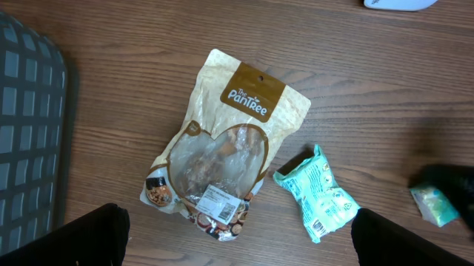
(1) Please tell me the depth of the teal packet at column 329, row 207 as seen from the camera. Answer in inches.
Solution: Roughly 12.2 in.
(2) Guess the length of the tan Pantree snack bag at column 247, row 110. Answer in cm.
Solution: About 21.7 cm.
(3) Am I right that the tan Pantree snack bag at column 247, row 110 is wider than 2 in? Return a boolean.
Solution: True
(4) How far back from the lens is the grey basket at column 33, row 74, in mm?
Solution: 250 mm from the camera.
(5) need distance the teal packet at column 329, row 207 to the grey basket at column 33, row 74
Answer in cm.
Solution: approx 37.4 cm
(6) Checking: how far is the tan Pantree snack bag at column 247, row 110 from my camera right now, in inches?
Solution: About 12.0 in.
